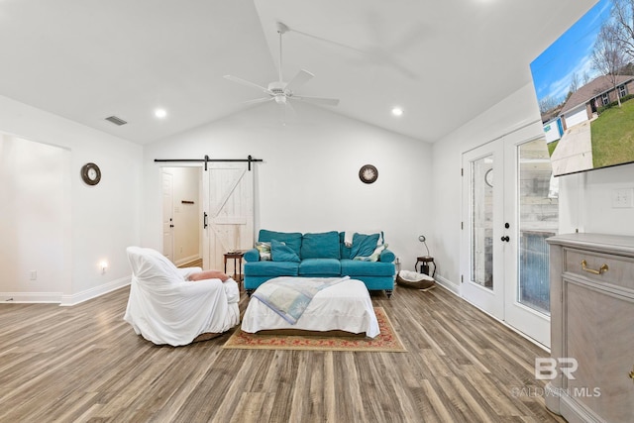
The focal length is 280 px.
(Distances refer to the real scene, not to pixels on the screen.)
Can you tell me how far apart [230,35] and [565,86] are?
127 inches

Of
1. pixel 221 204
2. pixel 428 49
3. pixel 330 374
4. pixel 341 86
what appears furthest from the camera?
pixel 221 204

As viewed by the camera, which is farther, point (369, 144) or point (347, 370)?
point (369, 144)

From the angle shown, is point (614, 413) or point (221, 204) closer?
point (614, 413)

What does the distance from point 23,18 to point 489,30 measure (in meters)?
3.89

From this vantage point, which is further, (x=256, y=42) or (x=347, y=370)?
(x=256, y=42)

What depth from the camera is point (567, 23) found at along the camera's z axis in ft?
6.69

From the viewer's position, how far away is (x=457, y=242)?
432cm

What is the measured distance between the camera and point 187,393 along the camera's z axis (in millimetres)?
1956

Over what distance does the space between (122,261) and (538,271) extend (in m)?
5.93

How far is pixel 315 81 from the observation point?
13.9ft

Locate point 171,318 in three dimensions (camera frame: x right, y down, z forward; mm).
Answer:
(-1388, 1023, 2689)

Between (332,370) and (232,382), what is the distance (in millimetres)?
766

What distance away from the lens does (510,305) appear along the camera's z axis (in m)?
3.04

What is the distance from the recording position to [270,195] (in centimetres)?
536

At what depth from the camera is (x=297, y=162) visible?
17.6 ft

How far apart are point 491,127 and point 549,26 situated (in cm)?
139

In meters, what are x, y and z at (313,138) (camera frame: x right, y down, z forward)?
(-0.07, -1.40, 5.36)

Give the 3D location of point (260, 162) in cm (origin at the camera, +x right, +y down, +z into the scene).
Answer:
(-109, -93, 537)

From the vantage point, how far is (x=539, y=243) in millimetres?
2736

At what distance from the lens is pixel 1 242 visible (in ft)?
13.3

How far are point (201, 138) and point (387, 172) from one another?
11.9ft

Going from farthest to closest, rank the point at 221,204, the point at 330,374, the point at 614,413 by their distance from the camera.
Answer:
the point at 221,204 → the point at 330,374 → the point at 614,413
